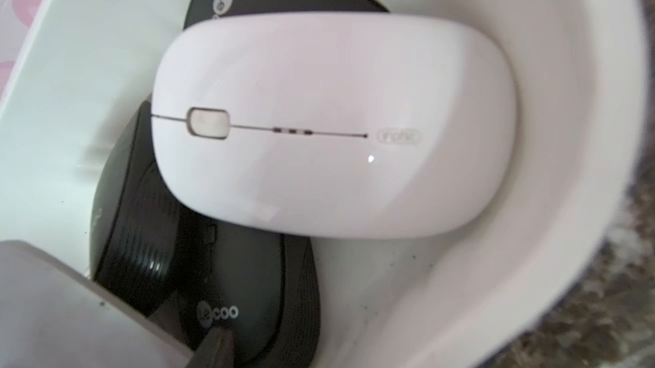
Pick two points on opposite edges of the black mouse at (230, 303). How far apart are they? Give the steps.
Real size ~ 5.5 cm
Edges: (178, 293), (320, 321)
Size in pixels = sqrt((320 - 178)**2 + (321 - 293)**2) = 145 px
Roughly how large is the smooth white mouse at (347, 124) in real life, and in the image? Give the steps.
Real size ~ 10.3 cm
Edges: (151, 122), (515, 127)
Size in pixels = sqrt((515 - 151)**2 + (127 - 122)**2) = 364 px
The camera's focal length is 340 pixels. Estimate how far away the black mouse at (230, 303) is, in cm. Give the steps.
Distance = focal length * real size / size in pixels = 340 * 5.5 / 145 = 12.9 cm
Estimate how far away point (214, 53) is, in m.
0.10
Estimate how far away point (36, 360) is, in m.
0.09
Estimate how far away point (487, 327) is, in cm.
5.2
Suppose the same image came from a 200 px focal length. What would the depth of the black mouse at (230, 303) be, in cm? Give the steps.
Distance = focal length * real size / size in pixels = 200 * 5.5 / 145 = 7.6 cm
